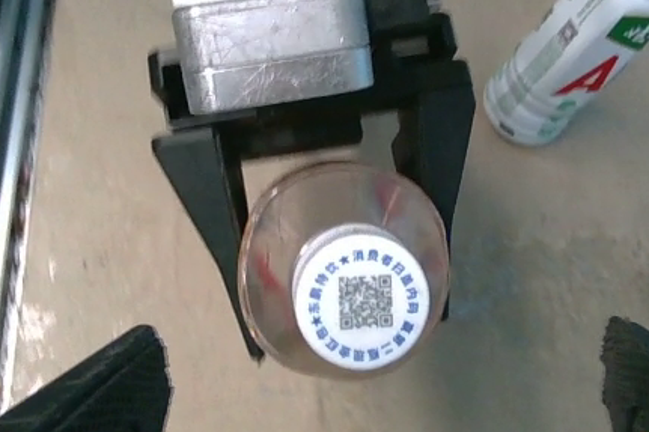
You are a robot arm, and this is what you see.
If the arm picks up objects in order from the left of the image to the right, which does it grab first, the white cap near (363, 303) or the white bottle near (613, 6)? Answer: the white cap
Told to pick the object farther left in the photo, which should the robot choose: the white cap near (363, 303) or the white bottle near (613, 6)? Answer: the white cap
